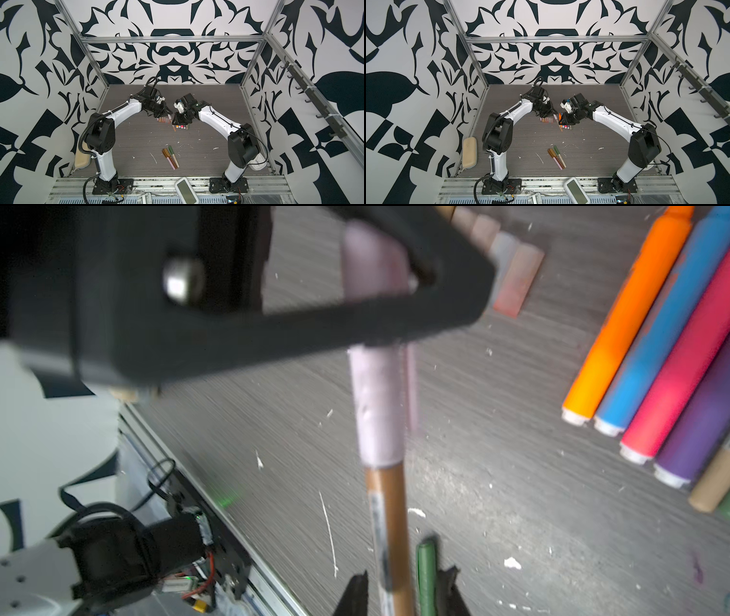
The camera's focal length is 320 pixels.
Operator: Distance from the jaw tips to the pink cap located at <376, 404> along the approach axis in cm? Leave out the unit.
Robot: 1.4
Operator: Is the separation between the pen located at <386, 513> and the tool tip below 1 centimetre?
Robot: No
Operator: What two moves in the plane at right angles to the fingers would put the TCP in line with the pink cap located at <376, 404> in cm?
Robot: left by 0.6, up by 5.0
